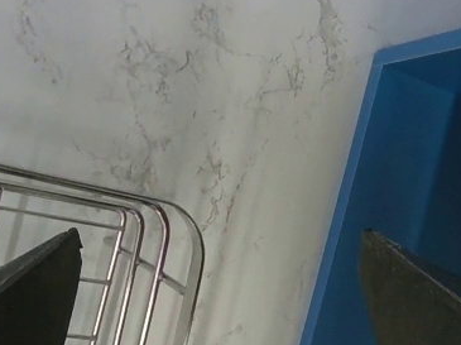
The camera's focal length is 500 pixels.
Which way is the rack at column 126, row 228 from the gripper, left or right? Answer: left
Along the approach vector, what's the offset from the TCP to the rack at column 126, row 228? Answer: approximately 8.3 centimeters
